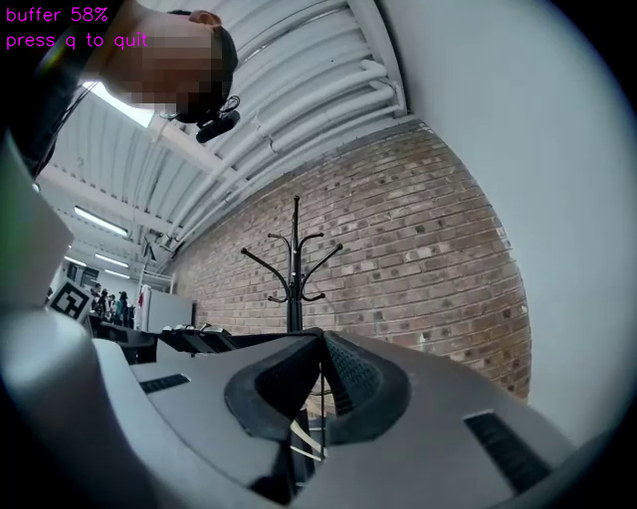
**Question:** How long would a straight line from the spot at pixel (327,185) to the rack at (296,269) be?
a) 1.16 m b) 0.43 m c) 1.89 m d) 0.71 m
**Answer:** d

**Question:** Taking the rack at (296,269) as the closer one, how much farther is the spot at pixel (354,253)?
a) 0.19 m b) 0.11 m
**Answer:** a

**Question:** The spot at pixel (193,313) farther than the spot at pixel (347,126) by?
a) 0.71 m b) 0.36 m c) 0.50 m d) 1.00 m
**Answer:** c

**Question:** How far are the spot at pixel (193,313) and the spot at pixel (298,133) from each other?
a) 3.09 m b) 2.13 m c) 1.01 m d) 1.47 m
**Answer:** b

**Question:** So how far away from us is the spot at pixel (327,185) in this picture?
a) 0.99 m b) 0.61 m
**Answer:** a

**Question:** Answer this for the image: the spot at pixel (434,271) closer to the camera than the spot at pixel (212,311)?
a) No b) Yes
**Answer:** b

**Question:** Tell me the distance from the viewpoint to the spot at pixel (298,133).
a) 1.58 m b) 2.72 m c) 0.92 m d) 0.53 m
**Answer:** c

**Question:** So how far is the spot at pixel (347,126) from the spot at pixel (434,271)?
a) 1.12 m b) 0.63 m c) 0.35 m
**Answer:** a

